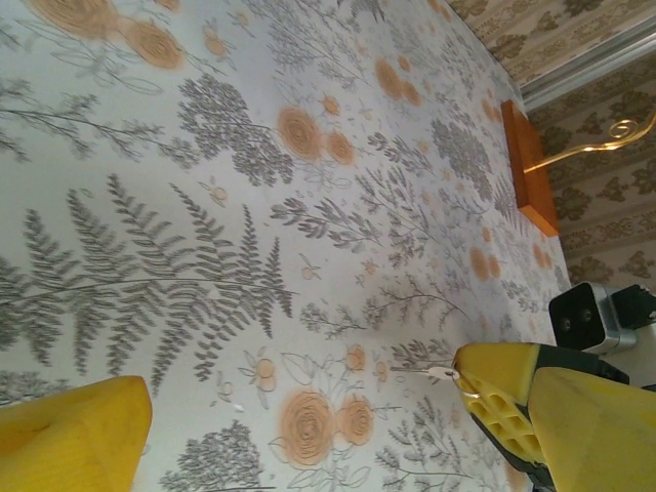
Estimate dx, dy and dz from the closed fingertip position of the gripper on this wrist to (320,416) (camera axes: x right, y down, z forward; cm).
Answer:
(-0.8, 6.5, 13.8)

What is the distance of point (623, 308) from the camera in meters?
0.236

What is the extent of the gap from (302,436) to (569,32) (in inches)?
32.84

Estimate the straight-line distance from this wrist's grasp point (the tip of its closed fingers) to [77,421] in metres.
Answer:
0.053

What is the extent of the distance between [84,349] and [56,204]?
0.201ft

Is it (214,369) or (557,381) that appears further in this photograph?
(214,369)

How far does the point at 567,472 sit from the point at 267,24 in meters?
0.319

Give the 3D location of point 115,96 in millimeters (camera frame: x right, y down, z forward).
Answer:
(-108, -75, 197)

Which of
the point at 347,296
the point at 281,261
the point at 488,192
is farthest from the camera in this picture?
the point at 488,192

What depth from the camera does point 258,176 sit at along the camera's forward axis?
25.0cm

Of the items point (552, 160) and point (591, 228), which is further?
point (591, 228)

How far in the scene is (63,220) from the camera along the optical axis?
16.6 cm

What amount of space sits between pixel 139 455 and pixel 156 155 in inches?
6.08

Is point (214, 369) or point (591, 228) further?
point (591, 228)

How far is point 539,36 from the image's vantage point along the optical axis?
724mm

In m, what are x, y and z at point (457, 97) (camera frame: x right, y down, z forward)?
(0.173, -0.204, 0.544)

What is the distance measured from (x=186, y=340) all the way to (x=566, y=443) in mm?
159

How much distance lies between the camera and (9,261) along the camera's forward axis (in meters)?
0.150

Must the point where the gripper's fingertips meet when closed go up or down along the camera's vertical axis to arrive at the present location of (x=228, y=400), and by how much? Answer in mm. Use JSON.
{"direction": "down", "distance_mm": 41}

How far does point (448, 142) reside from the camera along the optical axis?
1.564 feet

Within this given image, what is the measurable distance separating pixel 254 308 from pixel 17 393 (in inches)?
4.23

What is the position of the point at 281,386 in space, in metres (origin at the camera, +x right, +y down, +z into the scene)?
(-0.028, 0.077, 0.219)

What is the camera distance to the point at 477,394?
0.211 metres

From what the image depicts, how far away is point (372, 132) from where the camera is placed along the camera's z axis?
360 millimetres

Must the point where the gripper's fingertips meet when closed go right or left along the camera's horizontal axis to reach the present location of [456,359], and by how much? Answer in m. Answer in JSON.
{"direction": "right", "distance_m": 0.067}

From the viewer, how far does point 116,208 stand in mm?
183

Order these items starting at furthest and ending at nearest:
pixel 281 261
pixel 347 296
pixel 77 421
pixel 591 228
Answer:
pixel 591 228 > pixel 347 296 > pixel 281 261 > pixel 77 421
